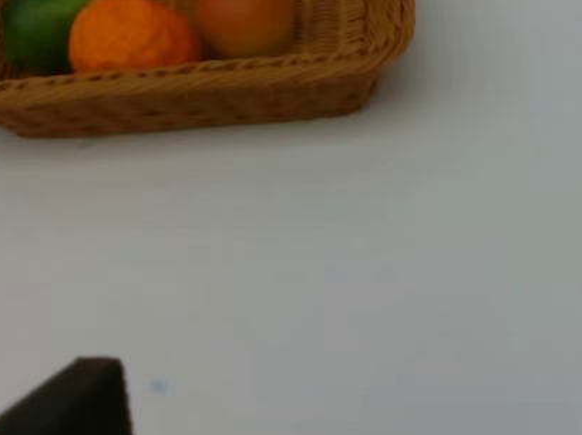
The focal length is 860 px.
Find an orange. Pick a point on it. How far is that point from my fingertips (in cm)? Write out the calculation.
Where the fingertips would meet: pixel (437, 386), depth ≈ 12.0 cm
Orange: pixel (123, 30), depth ≈ 49.2 cm
Forward = object depth − fingertip depth = 49.2 − 12.0 = 37.2 cm
Right of the fingertips ≈ -16.9 cm
Down from the fingertips ≈ -10.9 cm
Distance = √(forward² + right² + down²) = √(37.2² + (-16.9)² + (-10.9)²) = 42.3 cm
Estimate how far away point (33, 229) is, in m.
0.495
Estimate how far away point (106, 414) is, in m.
0.111
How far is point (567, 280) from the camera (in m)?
0.449
